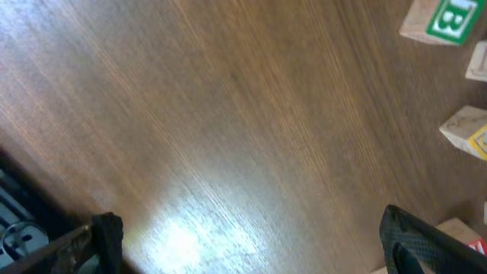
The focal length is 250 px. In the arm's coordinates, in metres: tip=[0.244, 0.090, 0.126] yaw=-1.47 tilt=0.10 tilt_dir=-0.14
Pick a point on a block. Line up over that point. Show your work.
Block: at (464, 129)
Spot straight below the gripper: (239, 121)
Error right in the image ~ 0.195 m
Error up in the image ~ 0.000 m
Image right, in the arm's axes = (cos(yaw), sin(yaw)) = (cos(-1.47), sin(-1.47)) = (0.101, -0.995)
Image up, in the arm's axes = (-sin(yaw), cos(yaw)) = (0.995, 0.101)
Move = error right * image right + error up * image up = 0.195 * (0.101, -0.995) + 0.000 * (0.995, 0.101) = (0.020, -0.194) m
New position = tip + move = (0.244, 0.090) + (0.020, -0.194) = (0.264, -0.104) m
Length of the move = sqrt(0.020**2 + (-0.194)**2) = 0.195 m
Lined up before the move (within 0.02 m)? 0.195 >= 0.02, so no
